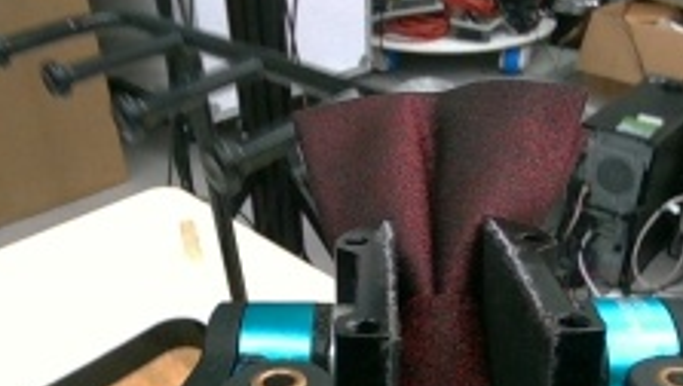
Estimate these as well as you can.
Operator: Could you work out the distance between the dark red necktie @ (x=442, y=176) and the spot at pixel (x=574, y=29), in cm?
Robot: 314.7 cm
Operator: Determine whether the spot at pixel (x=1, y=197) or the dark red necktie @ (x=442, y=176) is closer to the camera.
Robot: The dark red necktie @ (x=442, y=176)
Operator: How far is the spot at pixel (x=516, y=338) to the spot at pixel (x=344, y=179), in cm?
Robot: 4.5 cm
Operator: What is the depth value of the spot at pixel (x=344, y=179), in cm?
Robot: 11.7 cm
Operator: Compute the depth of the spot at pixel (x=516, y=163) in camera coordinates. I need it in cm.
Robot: 10.9 cm
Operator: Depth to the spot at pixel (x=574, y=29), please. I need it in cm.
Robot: 299.9 cm
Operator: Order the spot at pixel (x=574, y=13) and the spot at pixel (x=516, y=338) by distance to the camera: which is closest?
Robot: The spot at pixel (x=516, y=338)
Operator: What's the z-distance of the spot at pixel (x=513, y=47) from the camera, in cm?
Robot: 282.9 cm
